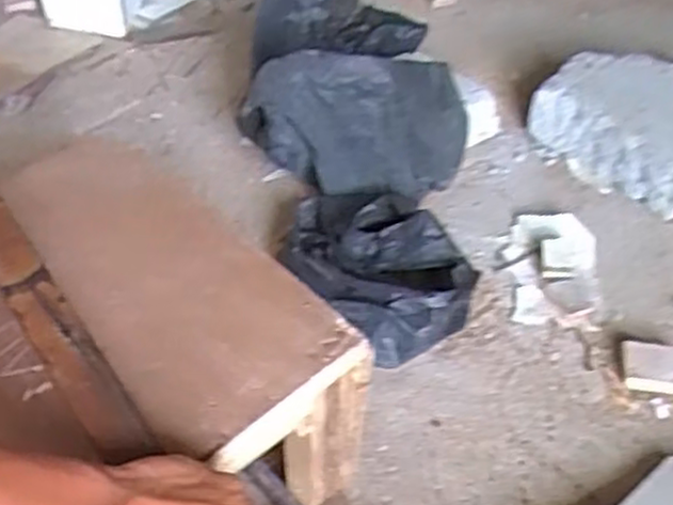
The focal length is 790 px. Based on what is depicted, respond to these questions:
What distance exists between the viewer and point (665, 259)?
85.8 cm

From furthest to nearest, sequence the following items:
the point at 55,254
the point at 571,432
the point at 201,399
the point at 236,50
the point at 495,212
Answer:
the point at 236,50 → the point at 495,212 → the point at 571,432 → the point at 55,254 → the point at 201,399

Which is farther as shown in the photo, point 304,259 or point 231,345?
point 304,259

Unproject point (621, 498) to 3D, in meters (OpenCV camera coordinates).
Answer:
(0.230, 0.199, 0.659)

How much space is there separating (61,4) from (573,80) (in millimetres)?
701

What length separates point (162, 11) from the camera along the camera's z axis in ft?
4.10

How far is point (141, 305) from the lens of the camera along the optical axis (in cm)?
53.9

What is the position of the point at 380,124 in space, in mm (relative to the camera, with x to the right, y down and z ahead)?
(42, -126, 795)

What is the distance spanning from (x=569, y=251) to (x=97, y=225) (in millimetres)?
492

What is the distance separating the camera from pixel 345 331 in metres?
0.52

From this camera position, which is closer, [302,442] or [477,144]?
[302,442]

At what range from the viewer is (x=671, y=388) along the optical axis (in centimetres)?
73.3

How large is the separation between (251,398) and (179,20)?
82.1 centimetres

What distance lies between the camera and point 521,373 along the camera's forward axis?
0.77m

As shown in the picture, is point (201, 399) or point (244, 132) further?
point (244, 132)

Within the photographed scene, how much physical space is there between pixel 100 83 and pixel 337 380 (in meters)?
0.70

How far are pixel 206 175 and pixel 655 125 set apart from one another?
1.694 ft

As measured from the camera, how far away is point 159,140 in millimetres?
1004

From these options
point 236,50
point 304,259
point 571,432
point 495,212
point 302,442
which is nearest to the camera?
point 302,442

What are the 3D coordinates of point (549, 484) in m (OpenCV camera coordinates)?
(0.179, 0.196, 0.683)

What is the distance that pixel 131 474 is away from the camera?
0.40 m

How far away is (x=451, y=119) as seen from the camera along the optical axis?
86.0cm

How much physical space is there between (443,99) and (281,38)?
194 mm
